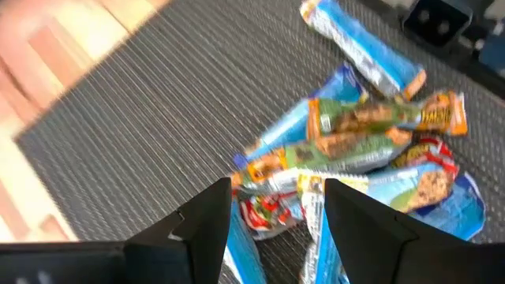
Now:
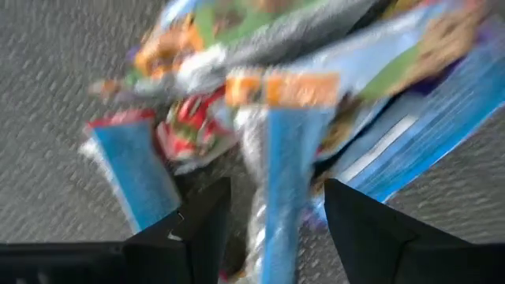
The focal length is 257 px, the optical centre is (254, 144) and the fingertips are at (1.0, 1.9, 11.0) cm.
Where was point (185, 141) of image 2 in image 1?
[262, 219]
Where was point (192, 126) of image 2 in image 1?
[268, 211]
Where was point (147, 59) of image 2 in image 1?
[255, 169]
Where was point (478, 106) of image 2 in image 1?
[462, 228]
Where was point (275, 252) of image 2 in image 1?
out of view
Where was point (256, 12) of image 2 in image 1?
[322, 155]
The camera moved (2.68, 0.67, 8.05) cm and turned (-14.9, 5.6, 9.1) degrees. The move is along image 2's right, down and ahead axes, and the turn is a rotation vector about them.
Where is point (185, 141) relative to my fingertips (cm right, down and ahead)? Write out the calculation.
Same point in image 1: (262, 219)
Lens distortion: small
With the camera's turn undone = (262, 219) rotated by (14.9, -5.6, -9.1) degrees = (243, 150)
Parallax in x = 243 - 185 = 58 px
Pixels from centre = 243 - 254 = -11 px
Depth = (focal length × move right - pixels from centre × move ahead) / parallax = (257 × 2.68 - (-11) × 8.05) / 58 = (688.76 - (-88.55)) / 58 = 777.31 / 58 = 13.4 cm
Right of the camera = (x - centre x) × depth / focal length = (185 - 254) × 13.4 / 257 = -3.6 cm
Down from the camera = (y - centre y) × depth / focal length = (141 - 144) × 13.4 / 257 = -0.2 cm
From the fingertips = (right, down, depth) - fingertips = (-3.6, -0.2, 13.4) - (1.0, 1.9, 11.0) = (-4.6, -2.1, 2.4) cm
Would the fingertips close on that exact spot? no
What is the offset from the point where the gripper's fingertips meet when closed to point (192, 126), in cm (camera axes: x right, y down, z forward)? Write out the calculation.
Same point in image 1: (268, 211)
Lens distortion: small
With the camera's turn undone = (268, 211) rotated by (14.9, -5.6, -9.1) degrees = (248, 142)
Parallax in x = 248 - 192 = 56 px
Pixels from centre = 248 - 254 = -6 px
Depth = (focal length × move right - pixels from centre × move ahead) / parallax = (257 × 2.68 - (-6) × 8.05) / 56 = (688.76 - (-48.3)) / 56 = 737.06 / 56 = 13.2 cm
Right of the camera = (x - centre x) × depth / focal length = (192 - 254) × 13.2 / 257 = -3.2 cm
Down from the camera = (y - centre y) × depth / focal length = (126 - 144) × 13.2 / 257 = -0.9 cm
From the fingertips = (right, down, depth) - fingertips = (-3.2, -0.9, 13.2) - (1.0, 1.9, 11.0) = (-4.2, -2.8, 2.2) cm
Would the fingertips close on that exact spot? no
